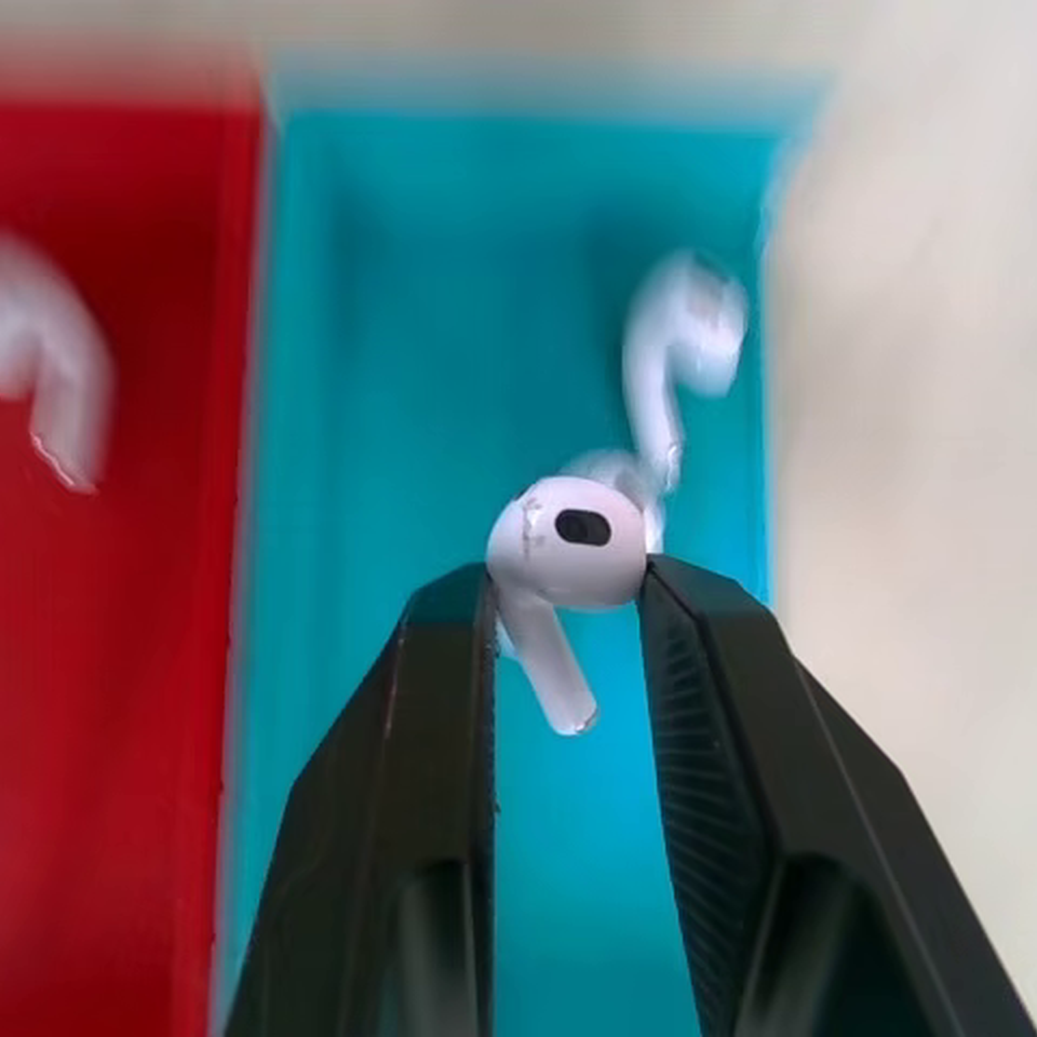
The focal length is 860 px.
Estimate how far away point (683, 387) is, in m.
0.202
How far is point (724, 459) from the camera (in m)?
0.201
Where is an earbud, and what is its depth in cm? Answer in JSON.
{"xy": [567, 545], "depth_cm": 9.7}
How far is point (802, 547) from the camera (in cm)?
20.6
